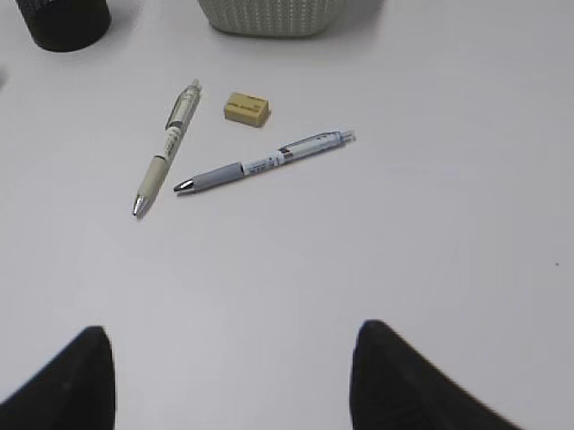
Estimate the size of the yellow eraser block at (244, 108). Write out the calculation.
Actual size ≈ 3.5 cm
Edge pixels: (226, 103), (268, 115)
Size in pixels = √((268 - 226)² + (115 - 103)²) = 44 px
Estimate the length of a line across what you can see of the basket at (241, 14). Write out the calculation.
Actual size ≈ 11.4 cm
Edge pixels: (206, 15), (337, 15)
Size in pixels = 337 - 206 = 131 px
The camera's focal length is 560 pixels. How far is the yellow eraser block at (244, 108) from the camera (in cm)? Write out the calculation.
Depth = focal length · actual size / size in pixels = 560 · 3.5 / 44 = 44.5 cm
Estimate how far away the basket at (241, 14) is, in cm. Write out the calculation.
Depth = focal length · actual size / size in pixels = 560 · 11.4 / 131 = 48.7 cm
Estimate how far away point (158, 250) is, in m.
0.395
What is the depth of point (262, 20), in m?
0.490
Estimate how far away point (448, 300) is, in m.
0.355
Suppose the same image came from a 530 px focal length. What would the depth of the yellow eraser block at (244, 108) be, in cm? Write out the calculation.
Depth = focal length · actual size / size in pixels = 530 · 3.5 / 44 = 42.2 cm
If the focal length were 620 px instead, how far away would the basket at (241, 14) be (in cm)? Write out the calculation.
Depth = focal length · actual size / size in pixels = 620 · 11.4 / 131 = 54.0 cm
